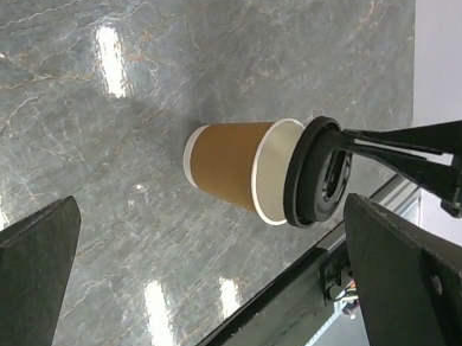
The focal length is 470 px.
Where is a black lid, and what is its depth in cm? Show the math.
Pixel: (318, 175)
Edges: (302, 227), (333, 119)
Apparent size = sqrt((333 - 302)^2 + (227 - 119)^2) = 112 px
True size ≈ 8.4 cm
Distance = focal length * true size / apparent size = 470 * 8.4 / 112 = 35.2 cm
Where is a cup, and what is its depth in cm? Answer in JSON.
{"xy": [236, 162], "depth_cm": 37.1}
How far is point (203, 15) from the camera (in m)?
0.422
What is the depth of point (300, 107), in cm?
56.5
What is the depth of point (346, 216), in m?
0.148
